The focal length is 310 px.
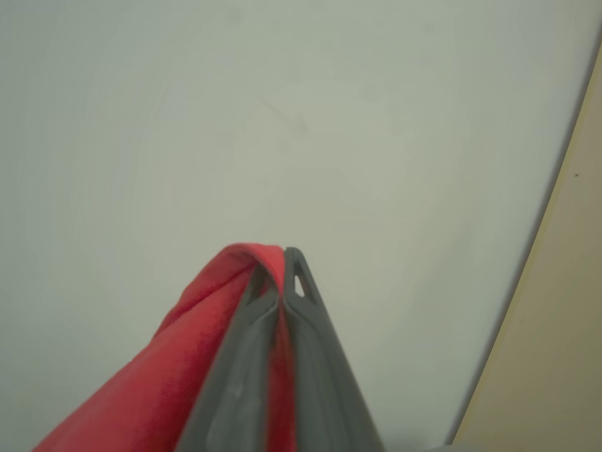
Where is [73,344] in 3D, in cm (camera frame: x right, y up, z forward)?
(-27.0, -14.0, 34.0)

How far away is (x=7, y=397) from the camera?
314 mm

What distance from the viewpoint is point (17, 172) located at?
28.6 centimetres

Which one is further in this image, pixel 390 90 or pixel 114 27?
pixel 390 90

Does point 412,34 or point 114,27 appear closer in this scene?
point 114,27

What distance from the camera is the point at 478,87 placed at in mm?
487

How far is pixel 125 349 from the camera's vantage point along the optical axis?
0.372 meters

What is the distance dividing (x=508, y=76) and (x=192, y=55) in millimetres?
472

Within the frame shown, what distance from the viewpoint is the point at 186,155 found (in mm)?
362

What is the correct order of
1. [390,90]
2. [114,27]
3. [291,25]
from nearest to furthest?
1. [114,27]
2. [291,25]
3. [390,90]

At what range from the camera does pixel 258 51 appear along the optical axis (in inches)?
14.67

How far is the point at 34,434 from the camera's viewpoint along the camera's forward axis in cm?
33.4

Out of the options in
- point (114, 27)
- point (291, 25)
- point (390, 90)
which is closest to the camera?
point (114, 27)

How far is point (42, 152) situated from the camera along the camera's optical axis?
0.964ft

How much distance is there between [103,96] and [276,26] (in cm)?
20.7

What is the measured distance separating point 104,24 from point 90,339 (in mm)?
342

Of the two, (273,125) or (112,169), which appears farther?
(273,125)

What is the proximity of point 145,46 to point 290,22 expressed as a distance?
0.163 metres

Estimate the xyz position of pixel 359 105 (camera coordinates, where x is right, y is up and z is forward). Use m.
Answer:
(0.078, 0.162, 0.430)

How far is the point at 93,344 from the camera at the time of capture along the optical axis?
13.88 inches

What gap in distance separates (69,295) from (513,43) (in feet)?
2.276

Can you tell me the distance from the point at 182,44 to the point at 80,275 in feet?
0.909

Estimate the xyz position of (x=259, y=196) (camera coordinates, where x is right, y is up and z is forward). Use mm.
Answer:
(-56, 39, 414)
